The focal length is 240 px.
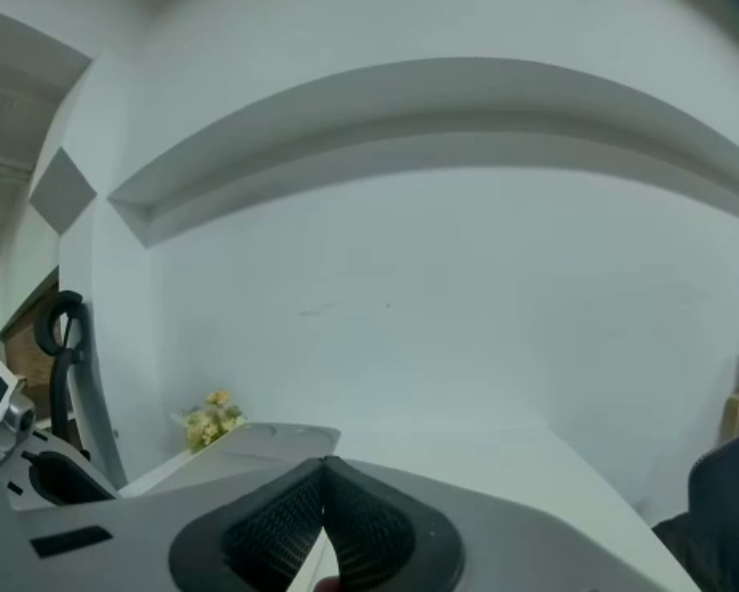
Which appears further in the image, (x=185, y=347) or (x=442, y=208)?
(x=185, y=347)

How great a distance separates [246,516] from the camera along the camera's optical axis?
4.7 cm

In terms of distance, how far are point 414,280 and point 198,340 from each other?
582 mm

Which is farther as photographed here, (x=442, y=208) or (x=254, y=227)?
(x=254, y=227)

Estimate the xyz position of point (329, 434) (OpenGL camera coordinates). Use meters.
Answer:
(-0.057, -0.215, -0.331)

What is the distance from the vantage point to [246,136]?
0.49 meters

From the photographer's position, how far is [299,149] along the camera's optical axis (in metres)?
0.55

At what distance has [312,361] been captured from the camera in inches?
20.26

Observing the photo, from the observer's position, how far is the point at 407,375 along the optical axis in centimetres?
48.8

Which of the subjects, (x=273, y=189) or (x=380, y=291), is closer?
(x=380, y=291)

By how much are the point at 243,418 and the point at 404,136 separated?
28.50 inches

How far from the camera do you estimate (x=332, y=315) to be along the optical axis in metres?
0.52

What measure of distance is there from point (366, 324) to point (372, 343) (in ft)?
0.14

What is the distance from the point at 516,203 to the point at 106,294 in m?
1.06

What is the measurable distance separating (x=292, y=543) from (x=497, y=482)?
0.37 meters

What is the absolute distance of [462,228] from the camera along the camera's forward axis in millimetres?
495

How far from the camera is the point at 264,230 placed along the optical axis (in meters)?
0.55

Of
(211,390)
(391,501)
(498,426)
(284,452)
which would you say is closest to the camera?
(391,501)

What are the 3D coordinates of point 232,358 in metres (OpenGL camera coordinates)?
(-0.350, -0.153, -0.540)

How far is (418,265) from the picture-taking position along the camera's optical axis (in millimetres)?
501

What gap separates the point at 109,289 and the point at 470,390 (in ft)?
3.21

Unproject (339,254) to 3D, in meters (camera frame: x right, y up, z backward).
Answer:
(-0.064, 0.090, -0.523)

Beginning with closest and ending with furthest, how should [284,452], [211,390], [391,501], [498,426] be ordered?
[391,501] → [284,452] → [498,426] → [211,390]
